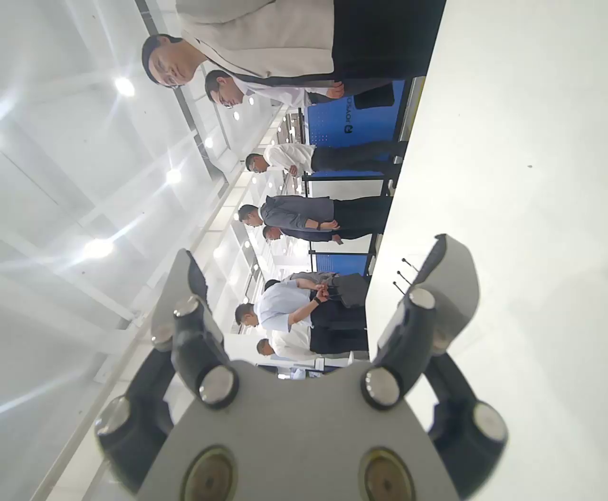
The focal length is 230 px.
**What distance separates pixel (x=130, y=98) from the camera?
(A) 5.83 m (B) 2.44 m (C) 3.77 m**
B

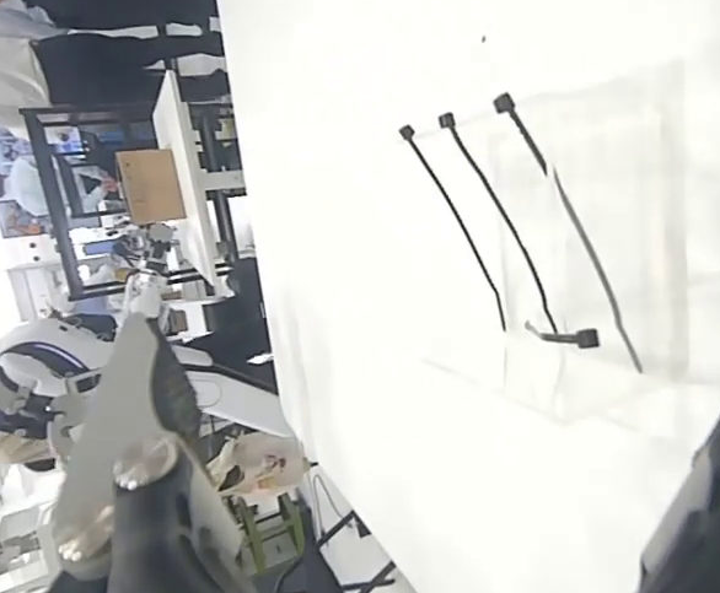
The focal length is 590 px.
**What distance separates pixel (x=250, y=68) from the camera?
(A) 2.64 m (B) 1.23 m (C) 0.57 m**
C

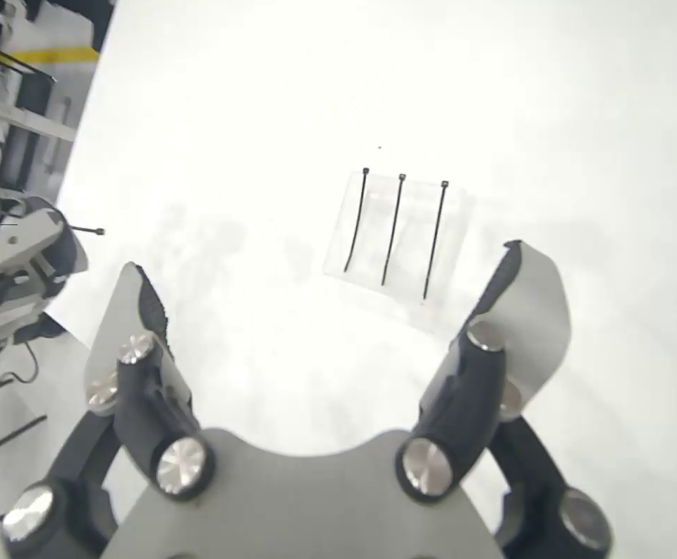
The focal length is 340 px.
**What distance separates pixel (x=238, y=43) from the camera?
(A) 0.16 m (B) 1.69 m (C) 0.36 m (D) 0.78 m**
C

